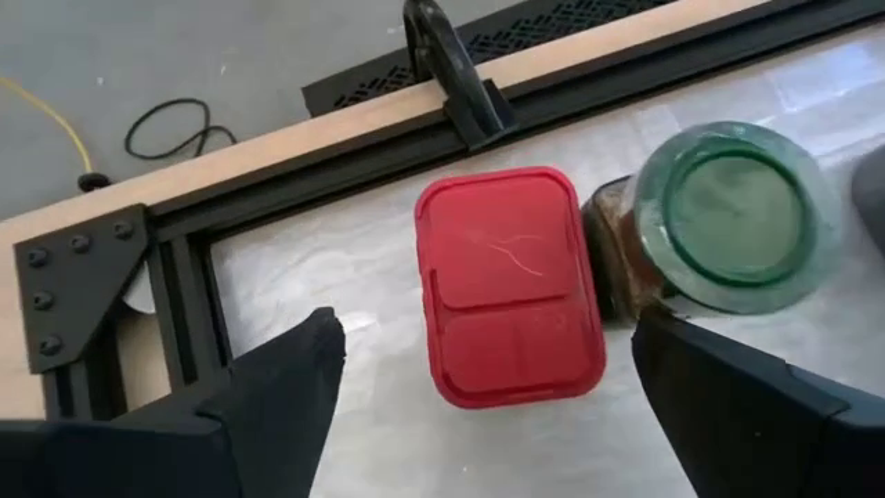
If this photo were flipped left-to-right, on which side would the green-lidded jar appear, right or left? left
Looking at this photo directly, which side of the picture is the green-lidded jar on, right or left? right
